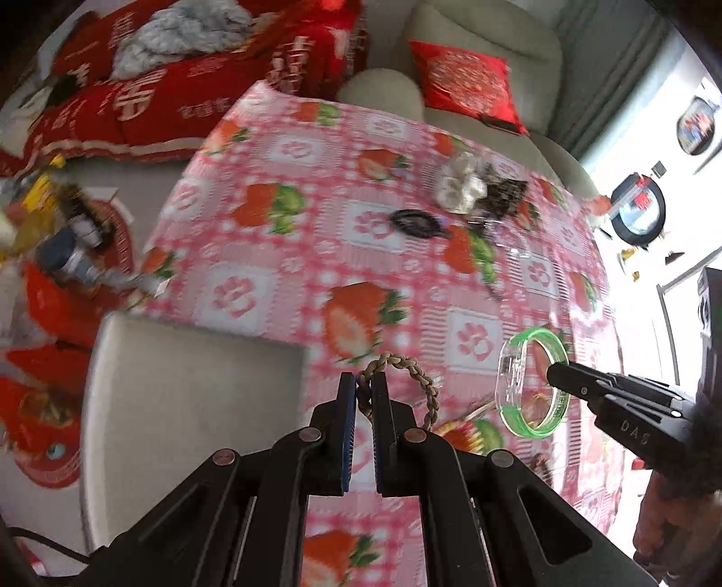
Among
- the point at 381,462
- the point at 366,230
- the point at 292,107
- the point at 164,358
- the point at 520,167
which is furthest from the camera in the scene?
the point at 520,167

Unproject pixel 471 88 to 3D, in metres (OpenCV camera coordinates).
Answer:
(0.379, -0.778, 0.701)

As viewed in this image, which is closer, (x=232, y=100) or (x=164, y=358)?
(x=164, y=358)

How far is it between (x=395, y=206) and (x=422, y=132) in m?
0.229

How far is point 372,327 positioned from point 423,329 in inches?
2.16

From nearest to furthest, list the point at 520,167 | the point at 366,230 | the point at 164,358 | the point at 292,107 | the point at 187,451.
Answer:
1. the point at 187,451
2. the point at 164,358
3. the point at 366,230
4. the point at 292,107
5. the point at 520,167

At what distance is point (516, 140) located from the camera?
2.364 ft

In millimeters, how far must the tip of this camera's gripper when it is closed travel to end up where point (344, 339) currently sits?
131

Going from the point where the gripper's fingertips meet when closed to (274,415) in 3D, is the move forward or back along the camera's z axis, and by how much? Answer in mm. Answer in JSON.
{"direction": "forward", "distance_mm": 86}

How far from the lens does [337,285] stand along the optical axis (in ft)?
0.920

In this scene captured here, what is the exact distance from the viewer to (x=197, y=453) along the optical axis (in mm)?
186

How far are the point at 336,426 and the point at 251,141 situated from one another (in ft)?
1.400

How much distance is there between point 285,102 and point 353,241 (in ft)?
1.133

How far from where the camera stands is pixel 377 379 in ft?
0.377

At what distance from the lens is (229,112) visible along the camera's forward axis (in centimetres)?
33.0

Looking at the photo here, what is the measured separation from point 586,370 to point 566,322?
0.763ft

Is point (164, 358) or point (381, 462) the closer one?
point (381, 462)

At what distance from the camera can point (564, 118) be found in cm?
79.9

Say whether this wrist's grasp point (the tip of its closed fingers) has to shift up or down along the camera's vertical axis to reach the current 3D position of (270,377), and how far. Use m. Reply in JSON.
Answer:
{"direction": "down", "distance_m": 0.025}

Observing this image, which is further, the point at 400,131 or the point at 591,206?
the point at 591,206

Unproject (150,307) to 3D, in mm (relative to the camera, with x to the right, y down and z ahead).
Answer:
(-227, -1, 231)

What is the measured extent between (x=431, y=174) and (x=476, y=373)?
0.975 ft

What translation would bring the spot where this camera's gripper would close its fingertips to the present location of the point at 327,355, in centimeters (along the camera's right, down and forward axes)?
(-3.3, 0.8, 12.1)

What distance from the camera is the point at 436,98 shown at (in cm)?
71.4

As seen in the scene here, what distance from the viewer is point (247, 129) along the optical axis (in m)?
0.352

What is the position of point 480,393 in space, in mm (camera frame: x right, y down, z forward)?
(123, 90, 267)

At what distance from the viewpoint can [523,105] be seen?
2.689 feet
